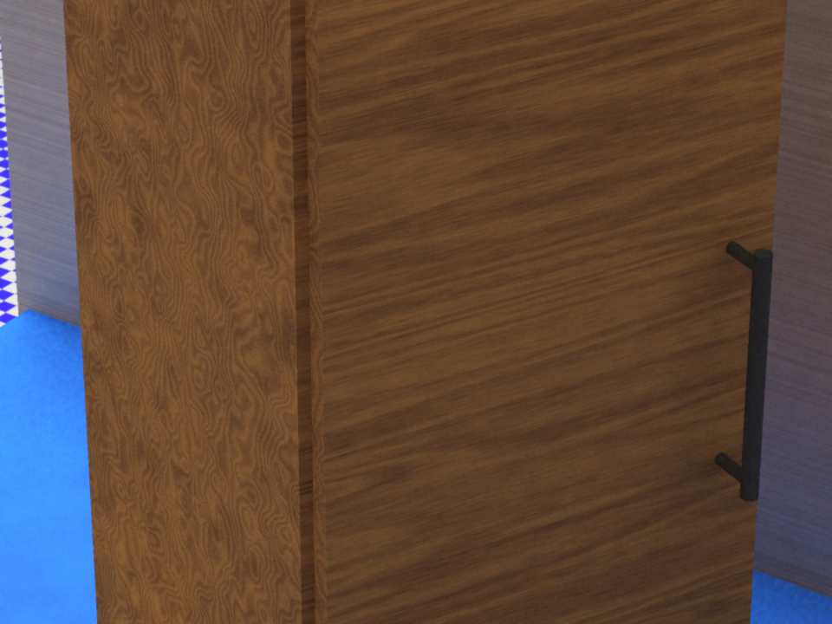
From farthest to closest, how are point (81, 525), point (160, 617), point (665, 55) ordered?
point (81, 525), point (160, 617), point (665, 55)

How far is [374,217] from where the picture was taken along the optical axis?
1.74 meters

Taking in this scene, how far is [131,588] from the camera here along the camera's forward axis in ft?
6.83

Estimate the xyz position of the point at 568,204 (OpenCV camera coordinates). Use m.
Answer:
(0.083, -0.058, 1.808)

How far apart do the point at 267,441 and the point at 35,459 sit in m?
0.64

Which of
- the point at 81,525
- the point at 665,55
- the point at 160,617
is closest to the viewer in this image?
the point at 665,55

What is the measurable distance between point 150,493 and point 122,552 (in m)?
0.08

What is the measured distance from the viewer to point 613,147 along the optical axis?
1.81 metres

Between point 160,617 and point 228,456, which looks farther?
point 160,617

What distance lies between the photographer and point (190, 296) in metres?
1.88

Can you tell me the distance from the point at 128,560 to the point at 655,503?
34.7cm

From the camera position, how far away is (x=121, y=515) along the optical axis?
6.769ft

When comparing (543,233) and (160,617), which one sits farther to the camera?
(160,617)

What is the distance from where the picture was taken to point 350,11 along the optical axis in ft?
5.51

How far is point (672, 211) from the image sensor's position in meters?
1.85

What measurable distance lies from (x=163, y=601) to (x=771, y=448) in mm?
465

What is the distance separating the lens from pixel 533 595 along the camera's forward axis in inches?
75.63

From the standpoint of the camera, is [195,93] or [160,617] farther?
[160,617]

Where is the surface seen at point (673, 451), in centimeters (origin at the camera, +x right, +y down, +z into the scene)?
(14.9, 8.0, 192.9)

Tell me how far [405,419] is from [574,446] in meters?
0.12

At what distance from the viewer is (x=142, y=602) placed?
206.9cm

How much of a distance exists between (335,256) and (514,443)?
186mm

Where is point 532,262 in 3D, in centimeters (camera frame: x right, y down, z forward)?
(6.3, -2.7, 181.2)
